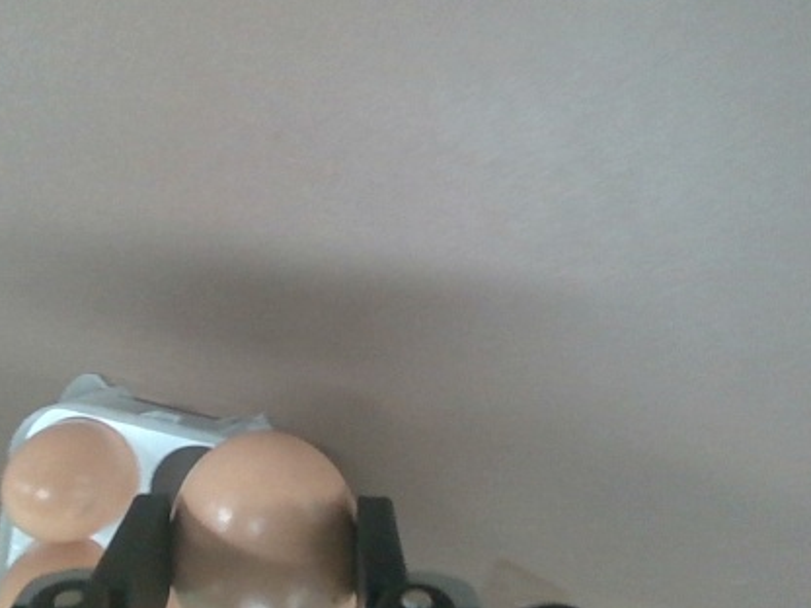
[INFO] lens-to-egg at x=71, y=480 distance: 260mm
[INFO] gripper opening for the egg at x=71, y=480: 47mm
